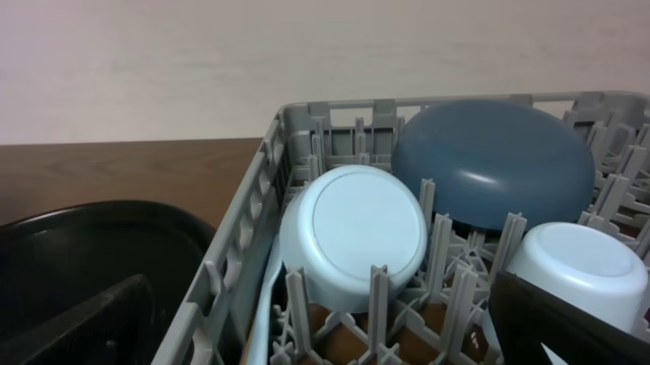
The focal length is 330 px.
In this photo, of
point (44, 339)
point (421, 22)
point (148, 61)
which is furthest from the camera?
point (148, 61)

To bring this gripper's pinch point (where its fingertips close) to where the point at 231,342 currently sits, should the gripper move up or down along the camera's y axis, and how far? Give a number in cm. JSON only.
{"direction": "down", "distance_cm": 7.6}

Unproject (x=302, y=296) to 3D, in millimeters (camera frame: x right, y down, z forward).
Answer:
(-13, 75, 215)

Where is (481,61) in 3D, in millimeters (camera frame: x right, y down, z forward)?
(259, -194, 530)

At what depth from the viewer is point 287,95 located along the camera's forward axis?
583 mm

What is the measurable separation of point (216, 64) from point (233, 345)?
476 millimetres

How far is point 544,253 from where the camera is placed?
18.5 cm

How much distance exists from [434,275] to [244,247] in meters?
0.157

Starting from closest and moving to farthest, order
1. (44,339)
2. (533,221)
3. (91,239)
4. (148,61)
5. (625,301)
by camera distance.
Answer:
(44,339)
(625,301)
(533,221)
(91,239)
(148,61)

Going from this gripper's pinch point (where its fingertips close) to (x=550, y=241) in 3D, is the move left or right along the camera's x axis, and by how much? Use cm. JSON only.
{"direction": "right", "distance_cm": 13.5}

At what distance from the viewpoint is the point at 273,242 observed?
0.334 meters

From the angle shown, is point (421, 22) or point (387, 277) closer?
point (387, 277)

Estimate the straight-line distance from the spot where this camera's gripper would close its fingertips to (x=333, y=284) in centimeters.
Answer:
13.2

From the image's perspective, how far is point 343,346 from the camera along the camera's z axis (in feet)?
0.834

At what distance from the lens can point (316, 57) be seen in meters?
0.546

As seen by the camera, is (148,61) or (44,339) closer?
(44,339)

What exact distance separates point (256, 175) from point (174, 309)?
0.139 meters

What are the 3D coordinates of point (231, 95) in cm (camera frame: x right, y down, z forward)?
(-16.3, -15.4, 59.2)

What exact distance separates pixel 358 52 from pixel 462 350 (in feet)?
1.476

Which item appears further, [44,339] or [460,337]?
[460,337]

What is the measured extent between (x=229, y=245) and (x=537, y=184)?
258 millimetres

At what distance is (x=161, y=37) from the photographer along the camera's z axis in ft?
1.799

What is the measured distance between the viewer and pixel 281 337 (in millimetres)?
252

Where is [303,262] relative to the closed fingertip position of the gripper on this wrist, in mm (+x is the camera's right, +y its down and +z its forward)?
(-13, 22, 137)

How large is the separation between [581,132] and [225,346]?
0.535m

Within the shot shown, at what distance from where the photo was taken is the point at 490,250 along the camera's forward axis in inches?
12.34

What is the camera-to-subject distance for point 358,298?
0.227 m
